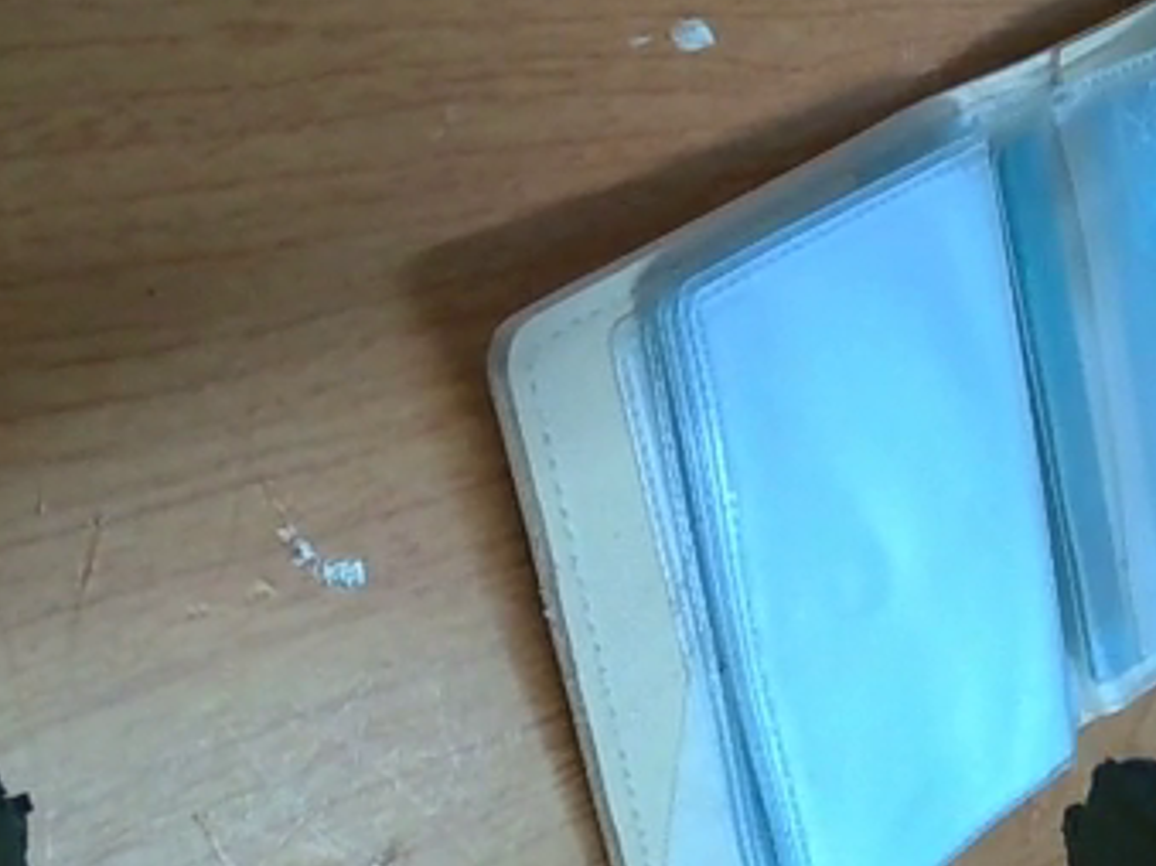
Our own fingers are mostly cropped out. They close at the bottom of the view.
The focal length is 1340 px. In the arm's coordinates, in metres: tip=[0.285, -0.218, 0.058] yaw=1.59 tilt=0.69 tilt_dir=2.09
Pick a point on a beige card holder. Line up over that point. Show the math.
Beige card holder: at (557, 390)
Going straight down, the gripper lands at: (264, 666)
Offset right in the picture ≈ 0.030 m
Offset up in the picture ≈ 0.026 m
Picture right, in the arm's axes = (cos(yaw), sin(yaw)) = (cos(1.59), sin(1.59)) = (-0.019, 1.000)
Picture up, in the arm's axes = (-sin(yaw), cos(yaw)) = (-1.000, -0.019)
Move = offset right × picture right + offset up × picture up = 0.030 × (-0.019, 1.000) + 0.026 × (-1.000, -0.019) = (-0.027, 0.030) m
Goal = tip + move = (0.285, -0.218) + (-0.027, 0.030) = (0.258, -0.188) m
Length of the move = √((-0.027)² + 0.030²) = 0.040 m
Lined up before moving (within 0.02 m)? 0.040 ≥ 0.02, so no
